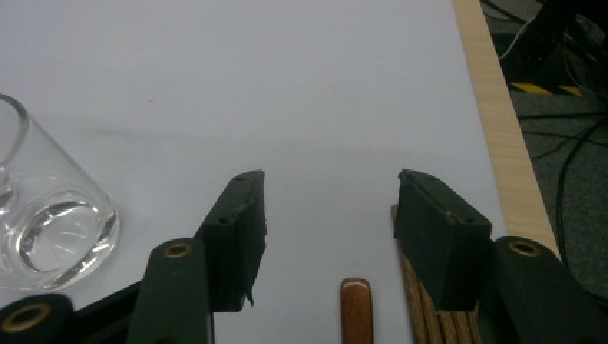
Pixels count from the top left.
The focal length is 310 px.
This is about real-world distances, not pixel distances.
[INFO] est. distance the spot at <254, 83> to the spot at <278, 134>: 5.9cm
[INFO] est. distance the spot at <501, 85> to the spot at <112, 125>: 32.9cm
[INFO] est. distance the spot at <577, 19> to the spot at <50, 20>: 154.1cm
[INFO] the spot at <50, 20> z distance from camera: 32.5cm
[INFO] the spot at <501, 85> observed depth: 27.7cm
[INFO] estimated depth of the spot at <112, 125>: 24.0cm
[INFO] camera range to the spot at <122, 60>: 28.4cm
